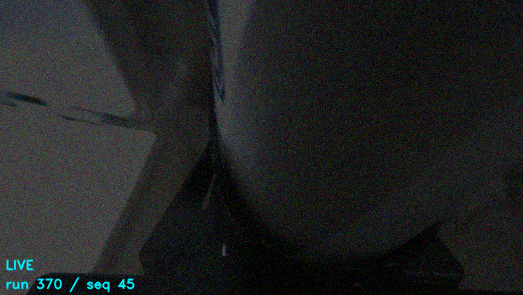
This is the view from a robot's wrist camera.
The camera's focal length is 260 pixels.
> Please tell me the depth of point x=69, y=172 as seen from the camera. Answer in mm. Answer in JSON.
{"answer_mm": 237}
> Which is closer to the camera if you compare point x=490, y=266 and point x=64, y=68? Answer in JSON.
{"answer": "point x=64, y=68"}
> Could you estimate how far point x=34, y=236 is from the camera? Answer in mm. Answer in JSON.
{"answer_mm": 216}
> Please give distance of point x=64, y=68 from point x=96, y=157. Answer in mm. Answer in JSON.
{"answer_mm": 82}
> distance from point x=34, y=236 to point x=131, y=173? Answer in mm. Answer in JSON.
{"answer_mm": 89}
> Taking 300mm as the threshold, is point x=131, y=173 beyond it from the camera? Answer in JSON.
{"answer": false}
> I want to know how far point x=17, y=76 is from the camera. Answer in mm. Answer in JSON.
{"answer_mm": 225}
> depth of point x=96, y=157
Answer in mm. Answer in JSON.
{"answer_mm": 245}
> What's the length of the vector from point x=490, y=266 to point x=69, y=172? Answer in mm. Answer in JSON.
{"answer_mm": 936}
